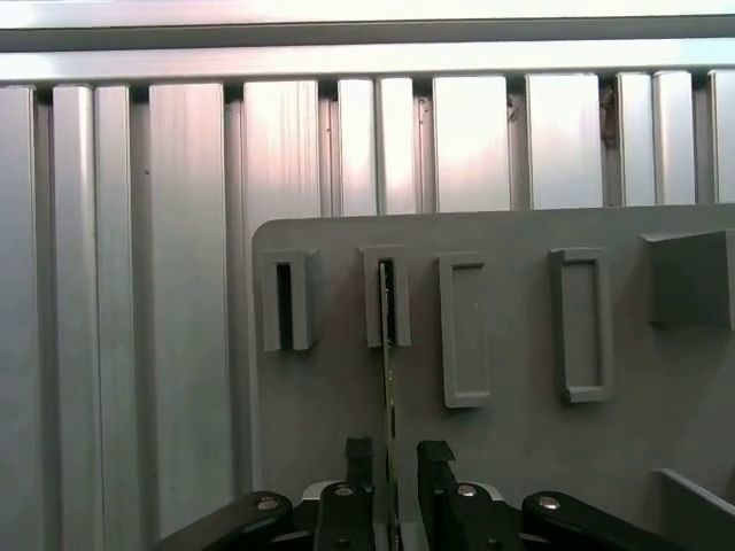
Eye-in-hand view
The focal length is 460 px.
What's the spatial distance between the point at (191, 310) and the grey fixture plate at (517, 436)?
14.3 cm
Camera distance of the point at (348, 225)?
18.2 cm
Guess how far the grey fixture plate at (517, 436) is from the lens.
18.2 cm
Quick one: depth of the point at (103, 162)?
18.9 cm
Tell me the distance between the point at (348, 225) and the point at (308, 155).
3.6 cm
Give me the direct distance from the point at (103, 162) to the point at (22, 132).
3.6 cm
